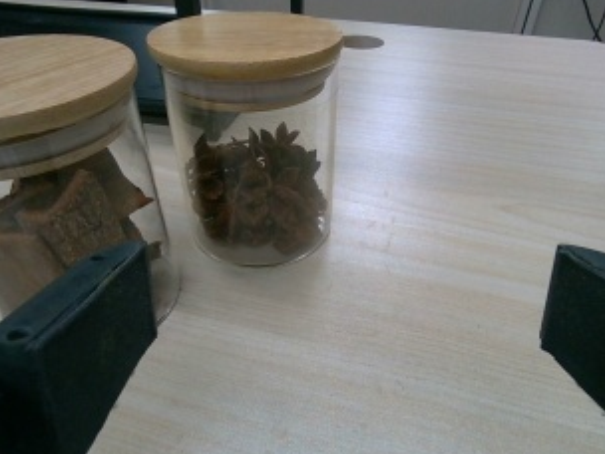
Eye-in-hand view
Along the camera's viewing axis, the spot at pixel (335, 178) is 24 centimetres out.
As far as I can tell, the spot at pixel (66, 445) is 6 centimetres from the camera.
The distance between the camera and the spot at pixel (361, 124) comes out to 29 centimetres.
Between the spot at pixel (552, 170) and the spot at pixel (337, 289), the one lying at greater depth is the spot at pixel (552, 170).
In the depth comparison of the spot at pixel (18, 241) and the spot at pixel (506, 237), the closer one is the spot at pixel (18, 241).
